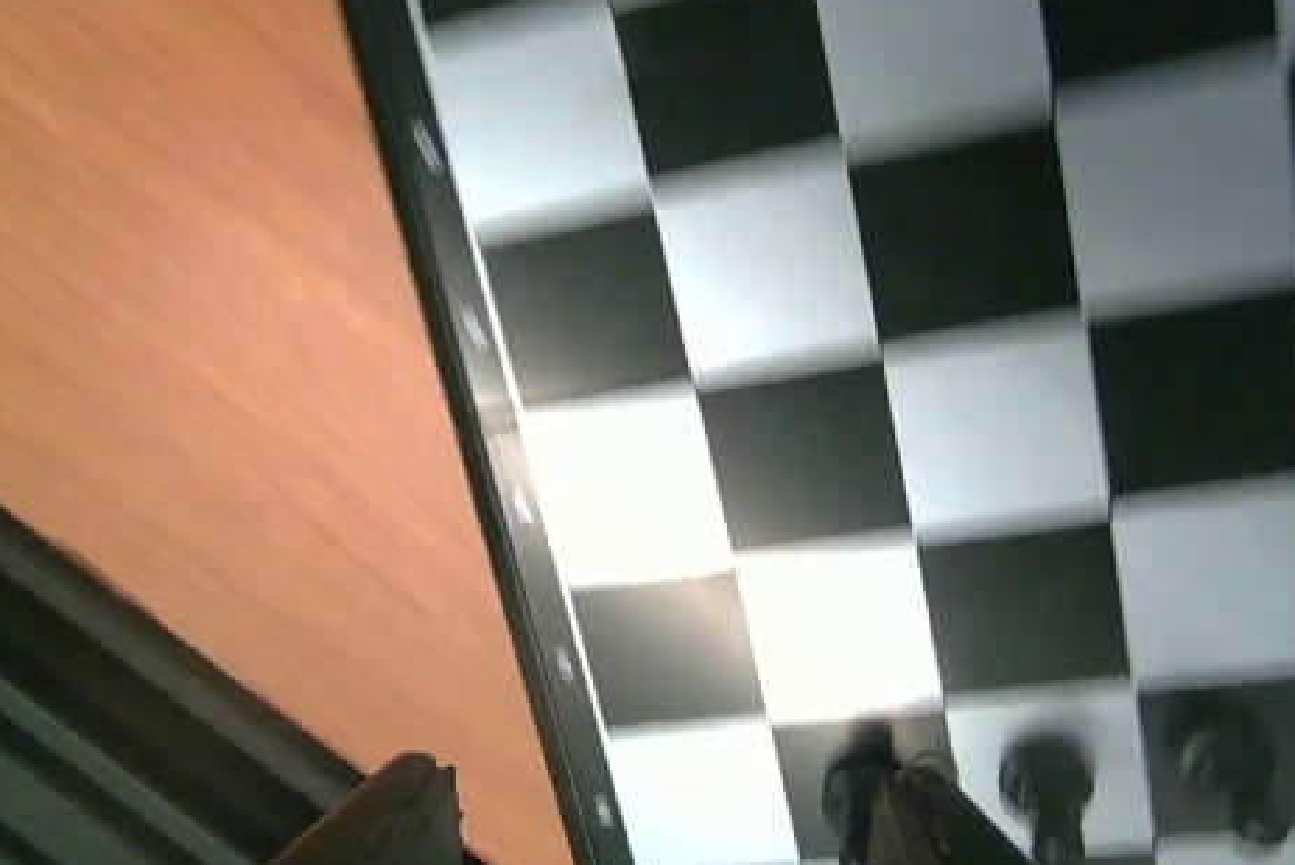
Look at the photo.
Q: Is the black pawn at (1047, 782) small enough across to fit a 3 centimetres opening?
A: Yes
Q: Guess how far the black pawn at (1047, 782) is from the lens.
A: Estimated at 18.7 centimetres.
